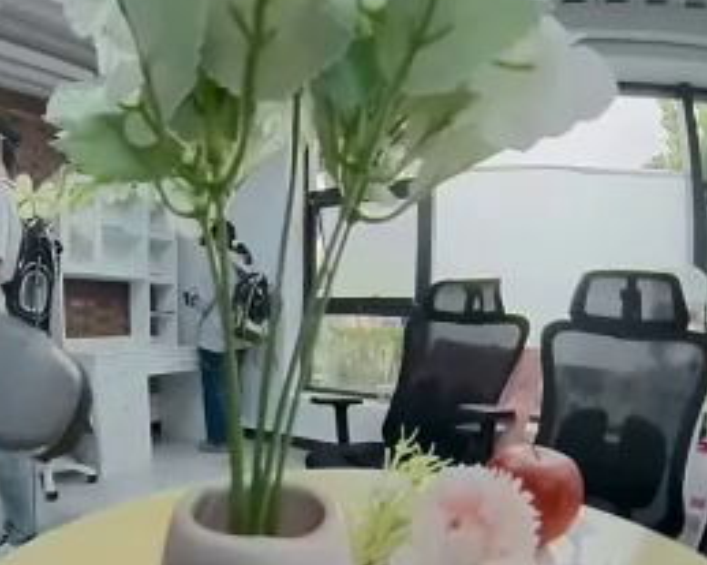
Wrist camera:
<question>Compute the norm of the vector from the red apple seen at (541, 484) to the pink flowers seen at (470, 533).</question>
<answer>Best guess: 145 millimeters.</answer>
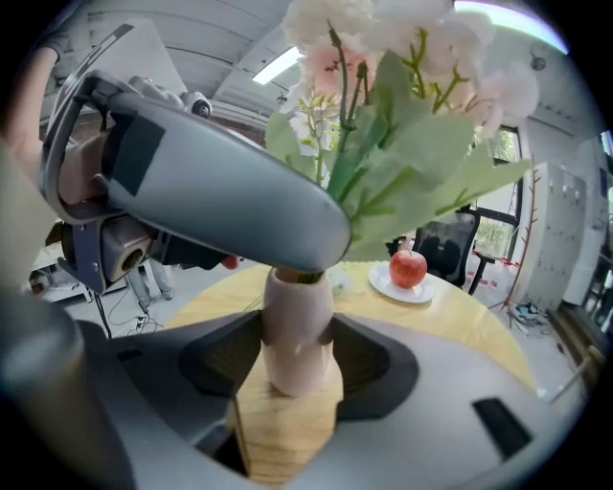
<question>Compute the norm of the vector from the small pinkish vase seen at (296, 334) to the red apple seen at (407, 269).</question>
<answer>Best guess: 269 millimeters.</answer>
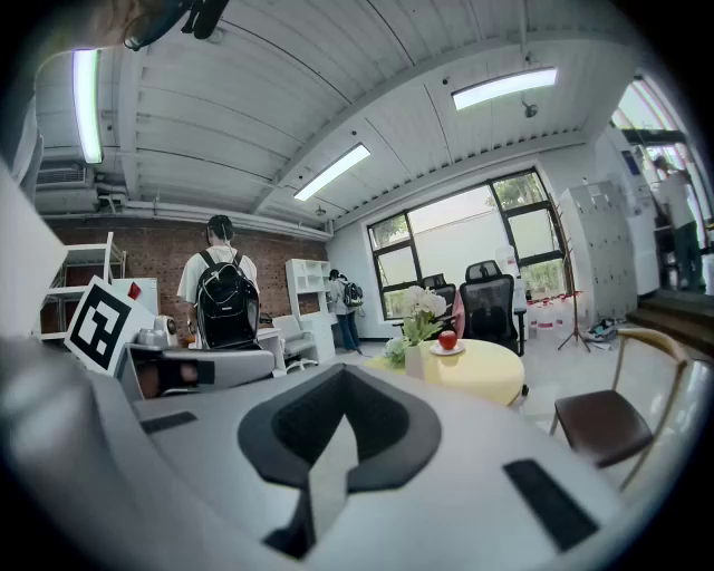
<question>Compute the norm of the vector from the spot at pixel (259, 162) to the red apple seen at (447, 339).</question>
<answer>Best guess: 2650 millimeters.</answer>
